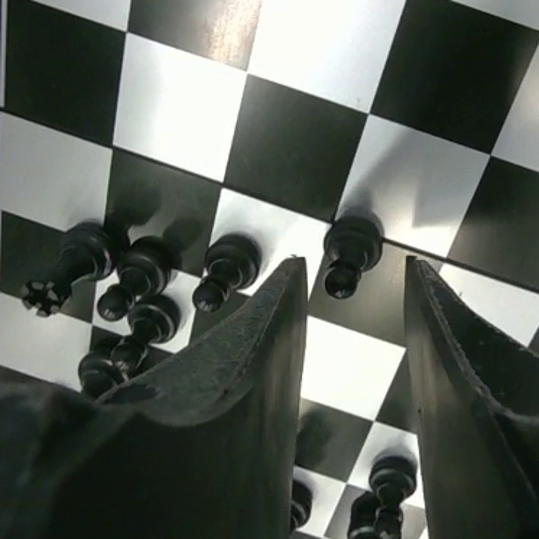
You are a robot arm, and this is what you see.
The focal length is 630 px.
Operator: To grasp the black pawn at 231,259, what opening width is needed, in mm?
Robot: Roughly 13 millimetres.
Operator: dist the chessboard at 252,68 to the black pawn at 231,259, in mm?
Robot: Roughly 52 millimetres.
